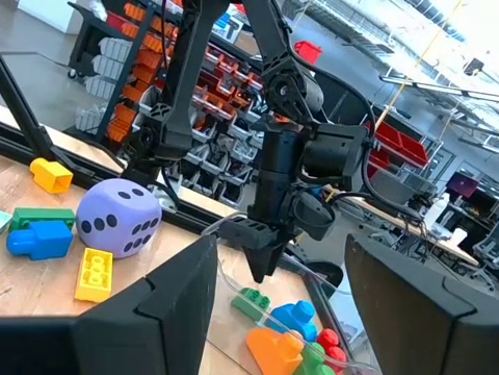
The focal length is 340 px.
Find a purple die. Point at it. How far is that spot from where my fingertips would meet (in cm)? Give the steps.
Where the fingertips would meet: pixel (280, 246), depth ~ 10.9 cm
Purple die: pixel (117, 217), depth ~ 41.1 cm
Ahead = object depth - fingertip depth = 41.1 - 10.9 = 30.2 cm
Right of the fingertips ~ -17.1 cm
Down from the fingertips ~ 1.6 cm
Straight-line distance = sqrt(ahead**2 + right**2 + down**2) = sqrt(30.2**2 + (-17.1)**2 + 1.6**2) = 34.7 cm
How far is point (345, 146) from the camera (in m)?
0.368
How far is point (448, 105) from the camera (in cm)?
506.3
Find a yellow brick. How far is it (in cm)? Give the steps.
Pixel: (93, 288)
Edge pixels: (79, 273), (111, 278)
Span in pixels = sqrt((111 - 79)**2 + (278 - 273)**2) = 32 px
True span ~ 3.4 cm
Distance from the camera = focal length * true span / span in pixels = 340 * 3.4 / 32 = 36.1 cm
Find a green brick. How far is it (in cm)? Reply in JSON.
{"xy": [25, 215], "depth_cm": 37.8}
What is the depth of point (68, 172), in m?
0.507
